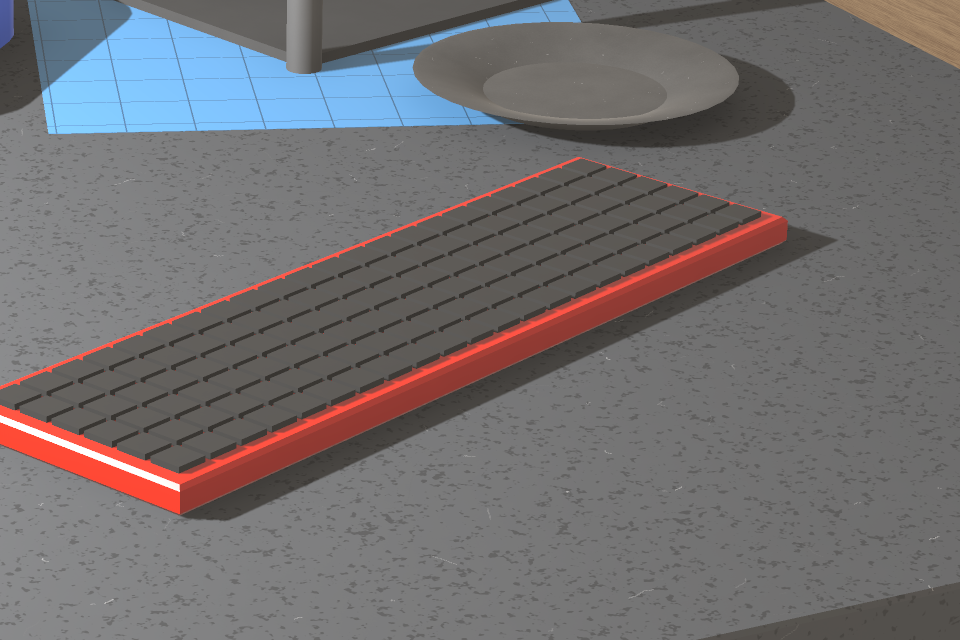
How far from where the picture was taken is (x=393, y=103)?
2.046 meters

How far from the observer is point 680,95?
2.050 metres

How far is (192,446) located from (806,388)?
29.2cm

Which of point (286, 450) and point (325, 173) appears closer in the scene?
point (286, 450)

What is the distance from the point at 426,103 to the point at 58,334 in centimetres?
37.7

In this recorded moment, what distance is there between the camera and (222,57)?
6.923ft

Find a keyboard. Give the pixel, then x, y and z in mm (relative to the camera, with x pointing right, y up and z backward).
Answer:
[371,332], at (-48, -6, -1701)

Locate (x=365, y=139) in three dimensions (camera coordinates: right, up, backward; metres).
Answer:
(-0.060, 0.094, -1.991)

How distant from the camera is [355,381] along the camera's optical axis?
164.7 cm

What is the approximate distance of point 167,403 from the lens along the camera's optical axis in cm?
161.8

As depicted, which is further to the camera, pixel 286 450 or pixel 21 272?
pixel 21 272

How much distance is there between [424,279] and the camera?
1.762 m

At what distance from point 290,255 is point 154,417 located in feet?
0.798

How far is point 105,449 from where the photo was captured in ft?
5.181

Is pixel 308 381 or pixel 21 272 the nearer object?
pixel 308 381

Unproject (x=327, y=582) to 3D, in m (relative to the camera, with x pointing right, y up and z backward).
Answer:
(-0.060, -0.104, -1.501)

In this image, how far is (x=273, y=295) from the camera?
174.1cm

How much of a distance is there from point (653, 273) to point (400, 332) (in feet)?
0.484
